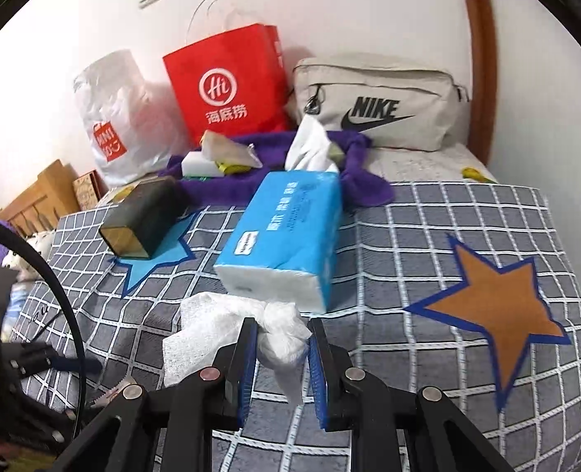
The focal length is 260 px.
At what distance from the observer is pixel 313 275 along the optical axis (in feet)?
0.598

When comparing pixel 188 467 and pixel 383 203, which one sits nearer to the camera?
pixel 188 467

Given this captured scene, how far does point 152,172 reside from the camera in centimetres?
55.7

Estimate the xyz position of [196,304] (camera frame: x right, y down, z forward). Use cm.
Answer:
(-5.3, 3.8, 13.3)

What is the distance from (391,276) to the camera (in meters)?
0.230

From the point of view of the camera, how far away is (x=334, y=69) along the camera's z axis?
416 millimetres

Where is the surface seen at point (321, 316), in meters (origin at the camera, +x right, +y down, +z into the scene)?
(0.027, 0.068, 0.209)

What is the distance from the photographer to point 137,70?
0.411m

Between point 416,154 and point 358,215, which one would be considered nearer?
point 358,215

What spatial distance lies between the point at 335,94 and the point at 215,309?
453 millimetres

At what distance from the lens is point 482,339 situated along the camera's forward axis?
0.153 metres

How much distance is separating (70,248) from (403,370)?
590 mm

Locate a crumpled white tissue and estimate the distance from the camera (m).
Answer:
(277, 335), 0.106 m

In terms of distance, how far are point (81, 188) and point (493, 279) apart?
122.7 cm

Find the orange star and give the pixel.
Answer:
(496,306)

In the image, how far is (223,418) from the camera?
0.188ft

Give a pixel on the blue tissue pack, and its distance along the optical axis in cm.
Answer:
[285,236], 20.8 cm

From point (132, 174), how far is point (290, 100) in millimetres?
412

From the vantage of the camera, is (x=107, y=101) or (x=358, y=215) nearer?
(x=358, y=215)

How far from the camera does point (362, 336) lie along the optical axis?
0.181 m
